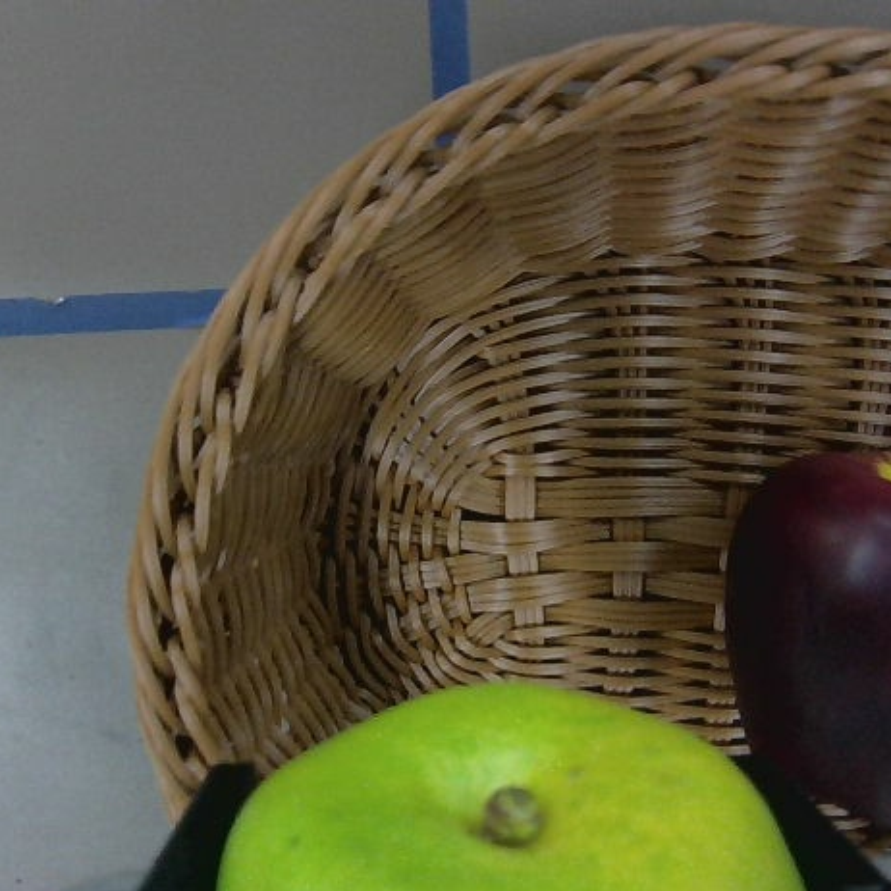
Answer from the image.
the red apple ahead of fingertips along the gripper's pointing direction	5 centimetres
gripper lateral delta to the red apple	right 9 centimetres
